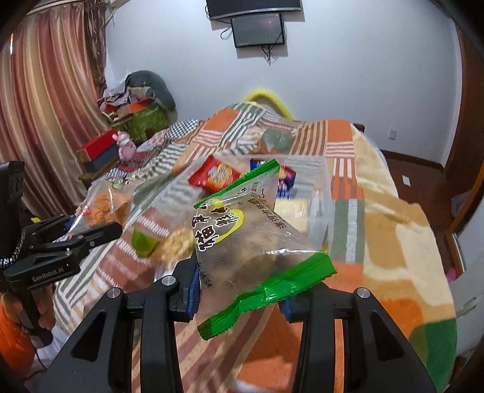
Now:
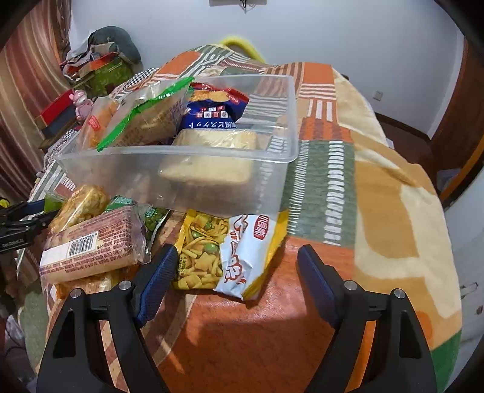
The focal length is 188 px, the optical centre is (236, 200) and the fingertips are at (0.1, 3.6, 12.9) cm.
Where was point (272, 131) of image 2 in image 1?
[311, 194]
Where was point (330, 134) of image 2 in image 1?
[349, 193]
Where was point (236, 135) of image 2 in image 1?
[295, 205]
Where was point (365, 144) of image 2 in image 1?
[373, 198]
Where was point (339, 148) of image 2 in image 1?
[355, 204]
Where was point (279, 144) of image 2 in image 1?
[317, 205]
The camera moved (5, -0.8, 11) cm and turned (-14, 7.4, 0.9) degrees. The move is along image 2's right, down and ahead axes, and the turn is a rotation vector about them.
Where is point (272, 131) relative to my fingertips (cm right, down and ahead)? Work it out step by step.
Match in image 1: (311, 194)
Lens distortion: too large to triangulate
Depth by eye ≈ 22.5 cm
Right of the camera ≈ 4.5 cm
Down from the camera ≈ -8.9 cm
From the fingertips = (right, down, depth) − fingertips = (4.5, -8.9, 22.5) − (0.1, 3.6, 12.9) = (4.4, -12.5, 9.6) cm
Between the fingers? no
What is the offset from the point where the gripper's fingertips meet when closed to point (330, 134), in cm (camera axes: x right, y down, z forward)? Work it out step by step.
Match in image 1: (349, 193)
Lens distortion: too large to triangulate
Depth by eye ≈ 19.9 cm
Right of the camera ≈ 11.5 cm
Down from the camera ≈ -8.1 cm
From the fingertips = (right, down, depth) − fingertips = (11.5, -8.1, 19.9) − (0.1, 3.6, 12.9) = (11.4, -11.7, 7.0) cm
Between the fingers? no
